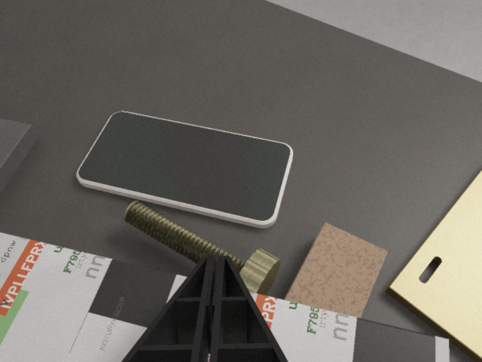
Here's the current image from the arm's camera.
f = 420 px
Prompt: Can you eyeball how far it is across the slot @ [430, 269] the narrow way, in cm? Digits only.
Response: 0.5

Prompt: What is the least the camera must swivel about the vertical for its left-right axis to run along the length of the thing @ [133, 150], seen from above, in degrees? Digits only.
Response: 16

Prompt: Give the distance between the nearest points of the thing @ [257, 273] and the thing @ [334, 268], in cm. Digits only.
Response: 1.2

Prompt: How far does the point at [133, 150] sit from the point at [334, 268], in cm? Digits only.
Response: 17.0

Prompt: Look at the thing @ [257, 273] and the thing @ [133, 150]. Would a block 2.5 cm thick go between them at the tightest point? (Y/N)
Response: N

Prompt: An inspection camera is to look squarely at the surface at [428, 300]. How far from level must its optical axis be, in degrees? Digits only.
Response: 90

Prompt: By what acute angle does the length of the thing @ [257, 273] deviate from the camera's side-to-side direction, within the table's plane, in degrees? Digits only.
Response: 32

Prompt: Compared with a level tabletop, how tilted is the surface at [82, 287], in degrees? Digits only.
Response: 0

